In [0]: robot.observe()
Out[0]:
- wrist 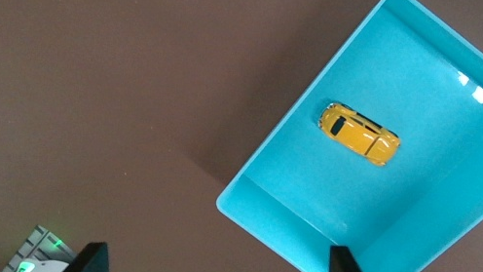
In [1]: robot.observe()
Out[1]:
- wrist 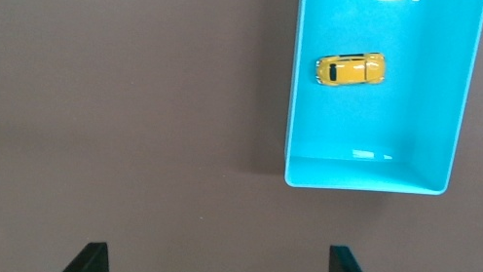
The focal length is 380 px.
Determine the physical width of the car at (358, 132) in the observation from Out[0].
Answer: Around 43 millimetres, I'd say.
